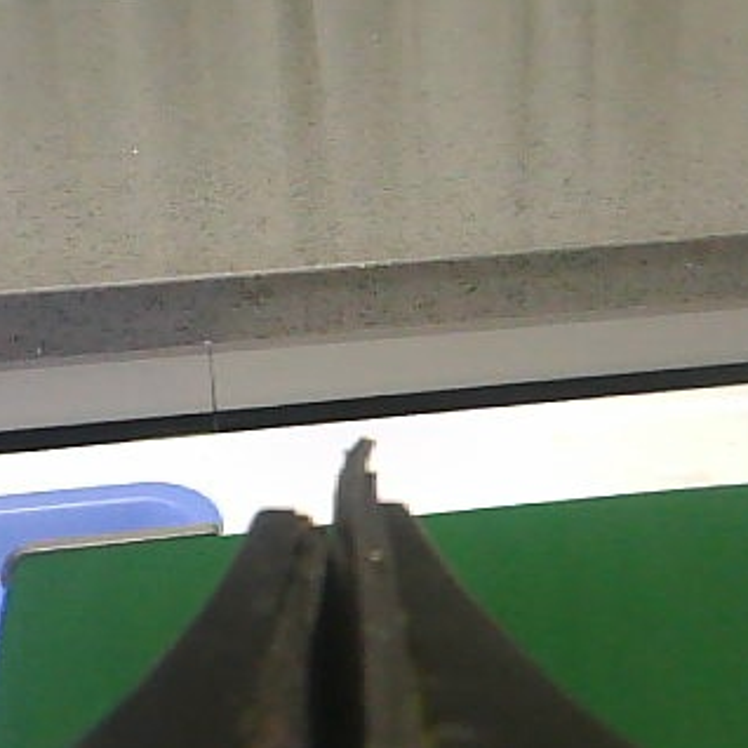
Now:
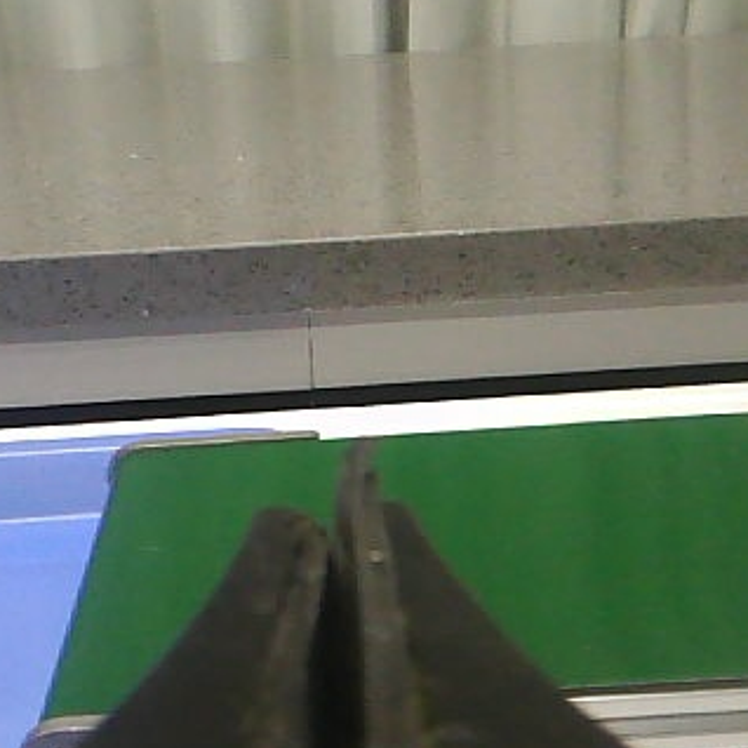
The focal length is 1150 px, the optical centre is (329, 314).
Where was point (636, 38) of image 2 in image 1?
out of view
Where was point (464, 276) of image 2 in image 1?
[366, 305]
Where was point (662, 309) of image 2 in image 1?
[561, 328]
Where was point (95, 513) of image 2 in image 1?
out of view
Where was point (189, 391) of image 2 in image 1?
[89, 420]
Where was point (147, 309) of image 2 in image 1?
[41, 345]
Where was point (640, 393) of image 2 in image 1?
[540, 410]
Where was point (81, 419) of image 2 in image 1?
out of view
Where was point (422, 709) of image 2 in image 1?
on the gripper
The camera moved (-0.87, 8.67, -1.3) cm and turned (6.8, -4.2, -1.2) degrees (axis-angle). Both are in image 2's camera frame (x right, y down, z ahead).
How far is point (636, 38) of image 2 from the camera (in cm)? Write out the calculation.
In image 1: out of view, so can't triangulate
Estimated depth ≈ 118.5 cm
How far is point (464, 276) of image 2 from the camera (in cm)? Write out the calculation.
In image 1: (366, 305)
Lens distortion: small
With the camera's turn undone = (366, 305) rotated by (-6.8, 4.2, 1.2) degrees = (450, 444)
Parallax in y = 444 − 276 = 168 px
Pixels from centre = 444 − 314 = 130 px
Depth = (focal length × move down − pixels from centre × move ahead) / parallax = (1150 × 8.67 − 130 × (-1.3)) / 168 = (9970.5 − (-169)) / 168 = 10139.5 / 168 = 60.4 cm
